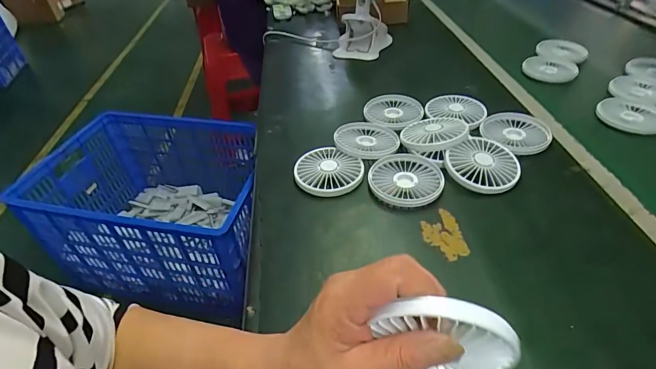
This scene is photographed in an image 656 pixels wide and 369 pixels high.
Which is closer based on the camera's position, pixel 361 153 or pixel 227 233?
pixel 361 153

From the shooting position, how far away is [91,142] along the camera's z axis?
1.19 meters

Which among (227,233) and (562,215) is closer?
(562,215)

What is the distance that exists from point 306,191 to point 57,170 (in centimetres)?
91.8

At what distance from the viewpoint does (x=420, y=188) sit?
0.46 metres

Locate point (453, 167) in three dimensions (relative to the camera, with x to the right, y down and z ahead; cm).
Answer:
(15.6, -2.1, 46.6)

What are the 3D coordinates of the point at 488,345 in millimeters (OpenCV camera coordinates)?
(86, 86, 202)

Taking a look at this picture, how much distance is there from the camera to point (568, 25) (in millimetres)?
1280

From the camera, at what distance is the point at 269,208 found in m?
0.44

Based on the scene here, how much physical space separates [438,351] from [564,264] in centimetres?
25.3

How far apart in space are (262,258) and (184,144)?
992 millimetres

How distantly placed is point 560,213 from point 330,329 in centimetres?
33.8

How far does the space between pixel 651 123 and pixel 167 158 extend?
1.27 m

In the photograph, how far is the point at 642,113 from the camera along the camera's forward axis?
549mm

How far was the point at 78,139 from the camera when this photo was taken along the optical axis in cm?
105.1

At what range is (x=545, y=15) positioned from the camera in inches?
48.92

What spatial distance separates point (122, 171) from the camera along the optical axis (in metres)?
1.29

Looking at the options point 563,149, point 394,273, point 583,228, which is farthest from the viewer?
point 563,149

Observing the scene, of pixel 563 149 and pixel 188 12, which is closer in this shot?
pixel 563 149

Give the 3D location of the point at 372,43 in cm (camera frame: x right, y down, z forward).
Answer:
(9.9, -31.6, 84.2)

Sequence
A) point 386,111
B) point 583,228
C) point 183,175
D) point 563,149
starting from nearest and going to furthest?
point 583,228, point 563,149, point 386,111, point 183,175

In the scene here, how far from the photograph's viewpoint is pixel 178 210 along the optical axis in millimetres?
1312

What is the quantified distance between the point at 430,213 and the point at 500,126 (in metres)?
0.22
